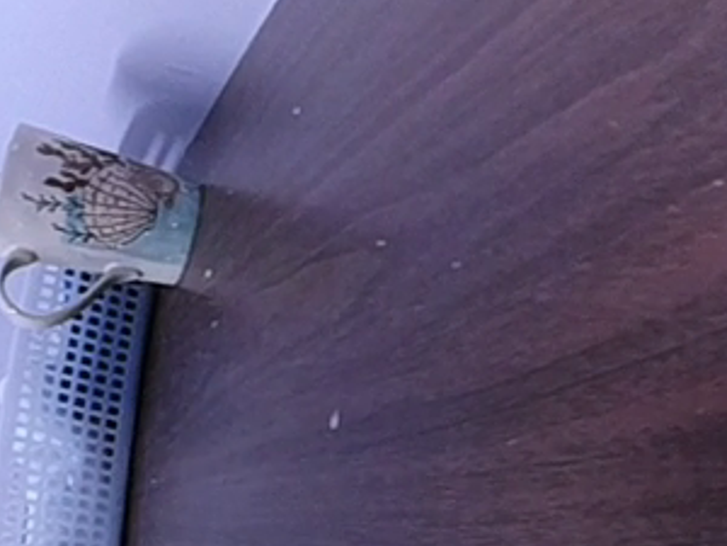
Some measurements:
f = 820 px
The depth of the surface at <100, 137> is 71cm.
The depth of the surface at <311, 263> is 29cm.
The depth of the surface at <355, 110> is 29cm.
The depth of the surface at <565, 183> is 16cm.
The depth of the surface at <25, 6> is 54cm.
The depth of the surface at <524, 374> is 15cm.
